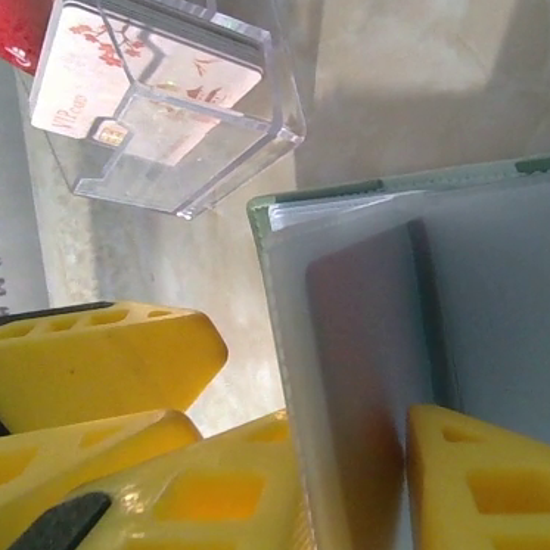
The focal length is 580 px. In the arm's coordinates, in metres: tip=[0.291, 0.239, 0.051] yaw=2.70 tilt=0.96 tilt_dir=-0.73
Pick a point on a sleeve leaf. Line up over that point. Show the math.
Sleeve leaf: at (356, 357)
Going straight down, the gripper lands at: (488, 380)
Gap right in the image ≈ 0.003 m
Gap up in the image ≈ 0.016 m
Image right, in the arm's axes = (cos(yaw), sin(yaw)) = (cos(2.70), sin(2.70)) = (-0.904, 0.427)
Image up, in the arm's axes = (-sin(yaw), cos(yaw)) = (-0.427, -0.904)
Move = gap right × image right + gap up × image up = 0.003 × (-0.904, 0.427) + 0.016 × (-0.427, -0.904) = (-0.010, -0.013) m
New position = tip + move = (0.291, 0.239) + (-0.010, -0.013) = (0.281, 0.226) m
Length of the move = √((-0.010)² + (-0.013)²) = 0.016 m
Already lined up (within 0.02 m)? 0.016 < 0.02, so yes
